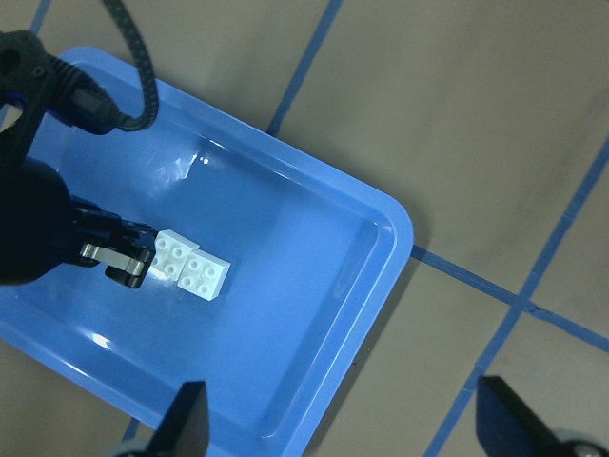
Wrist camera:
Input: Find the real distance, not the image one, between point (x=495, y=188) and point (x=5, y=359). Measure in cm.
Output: 47.8 centimeters
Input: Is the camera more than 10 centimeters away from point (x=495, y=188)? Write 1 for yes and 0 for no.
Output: 1
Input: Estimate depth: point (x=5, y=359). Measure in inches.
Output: 16.9 inches
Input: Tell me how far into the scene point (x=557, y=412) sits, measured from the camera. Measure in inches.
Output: 14.2 inches
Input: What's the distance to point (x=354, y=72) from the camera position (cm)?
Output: 36.1 centimeters
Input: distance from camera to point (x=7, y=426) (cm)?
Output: 43.5 centimeters
